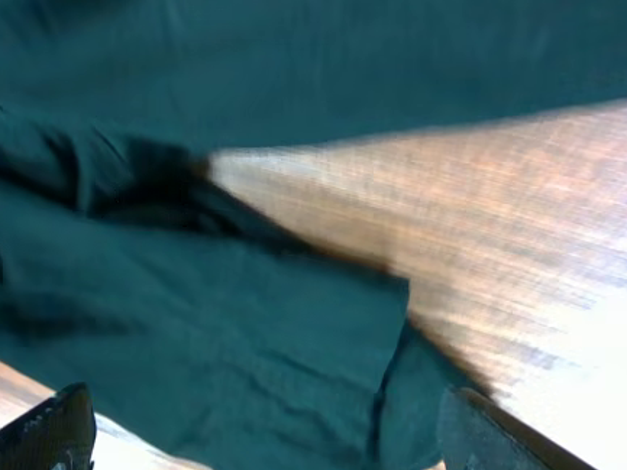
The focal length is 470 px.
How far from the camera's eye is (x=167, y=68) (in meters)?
0.21

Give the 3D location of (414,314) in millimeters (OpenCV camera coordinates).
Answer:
(45, 36, 215)

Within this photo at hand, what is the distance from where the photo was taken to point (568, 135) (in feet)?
0.58

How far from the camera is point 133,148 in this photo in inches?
8.79

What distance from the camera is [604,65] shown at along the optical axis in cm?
16.8

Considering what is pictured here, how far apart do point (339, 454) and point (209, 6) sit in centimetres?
22.0

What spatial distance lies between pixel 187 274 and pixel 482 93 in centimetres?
15.2

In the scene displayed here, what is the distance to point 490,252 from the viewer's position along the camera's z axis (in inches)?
7.77

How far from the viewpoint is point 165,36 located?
20.4 cm

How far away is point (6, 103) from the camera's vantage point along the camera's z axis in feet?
0.76

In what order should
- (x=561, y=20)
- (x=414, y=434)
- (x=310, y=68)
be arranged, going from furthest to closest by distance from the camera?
(x=414, y=434) > (x=310, y=68) > (x=561, y=20)

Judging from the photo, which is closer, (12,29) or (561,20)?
(561,20)

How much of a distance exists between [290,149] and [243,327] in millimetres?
91

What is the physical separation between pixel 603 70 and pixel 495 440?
147 millimetres

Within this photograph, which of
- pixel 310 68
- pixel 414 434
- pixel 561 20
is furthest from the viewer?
pixel 414 434

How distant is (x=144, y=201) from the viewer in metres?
0.23

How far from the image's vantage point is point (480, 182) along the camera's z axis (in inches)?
7.51

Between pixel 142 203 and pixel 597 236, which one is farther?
pixel 142 203

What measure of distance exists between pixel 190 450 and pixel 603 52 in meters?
0.28

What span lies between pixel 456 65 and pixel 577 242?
82mm

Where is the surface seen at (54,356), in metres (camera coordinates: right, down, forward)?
(-0.160, 0.075, 0.277)

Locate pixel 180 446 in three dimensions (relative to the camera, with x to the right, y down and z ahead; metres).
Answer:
(-0.079, 0.125, 0.272)

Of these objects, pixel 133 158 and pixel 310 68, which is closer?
pixel 310 68
